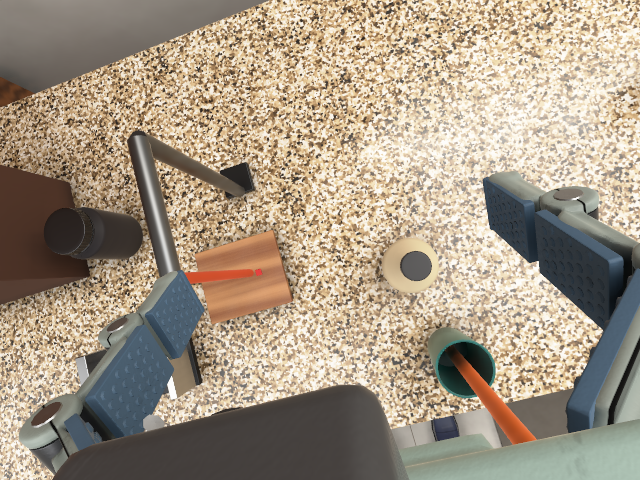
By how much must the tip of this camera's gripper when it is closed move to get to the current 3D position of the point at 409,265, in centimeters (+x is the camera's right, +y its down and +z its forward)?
(8.9, 2.3, 22.5)

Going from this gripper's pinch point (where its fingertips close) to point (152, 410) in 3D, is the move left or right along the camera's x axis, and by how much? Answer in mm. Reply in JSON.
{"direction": "left", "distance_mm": 64}

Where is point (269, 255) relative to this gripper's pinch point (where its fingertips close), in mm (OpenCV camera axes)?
(-87, 21, 433)

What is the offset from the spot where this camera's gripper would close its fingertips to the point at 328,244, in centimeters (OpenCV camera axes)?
(0.8, 0.3, 44.2)

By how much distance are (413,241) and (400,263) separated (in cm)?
6.4

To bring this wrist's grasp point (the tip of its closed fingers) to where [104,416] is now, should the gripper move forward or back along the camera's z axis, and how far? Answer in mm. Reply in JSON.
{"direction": "back", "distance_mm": 58}

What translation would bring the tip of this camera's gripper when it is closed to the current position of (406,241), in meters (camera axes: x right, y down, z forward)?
(0.102, -0.002, 0.296)

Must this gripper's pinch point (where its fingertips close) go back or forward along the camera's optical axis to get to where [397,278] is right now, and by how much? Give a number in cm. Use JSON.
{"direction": "forward", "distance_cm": 28.6}

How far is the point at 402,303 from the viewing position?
591mm

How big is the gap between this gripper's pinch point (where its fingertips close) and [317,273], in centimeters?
44.5

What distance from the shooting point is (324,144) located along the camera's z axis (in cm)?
62.5

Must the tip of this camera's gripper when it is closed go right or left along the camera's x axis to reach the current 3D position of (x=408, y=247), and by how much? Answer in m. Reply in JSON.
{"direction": "right", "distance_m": 0.102}

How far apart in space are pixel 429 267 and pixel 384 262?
87 mm

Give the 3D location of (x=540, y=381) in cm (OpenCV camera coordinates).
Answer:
(32.3, 20.7, 55.4)

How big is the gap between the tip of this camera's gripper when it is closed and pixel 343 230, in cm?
44.1

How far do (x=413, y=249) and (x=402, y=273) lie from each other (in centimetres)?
5.6

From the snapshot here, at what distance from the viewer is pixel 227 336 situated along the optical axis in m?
0.632

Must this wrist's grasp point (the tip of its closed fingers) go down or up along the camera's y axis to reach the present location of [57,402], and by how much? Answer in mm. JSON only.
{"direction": "down", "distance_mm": 44}

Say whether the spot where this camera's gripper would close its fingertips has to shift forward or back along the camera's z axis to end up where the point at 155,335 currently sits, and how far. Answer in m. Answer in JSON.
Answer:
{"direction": "back", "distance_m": 0.020}

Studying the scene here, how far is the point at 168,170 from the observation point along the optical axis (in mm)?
666
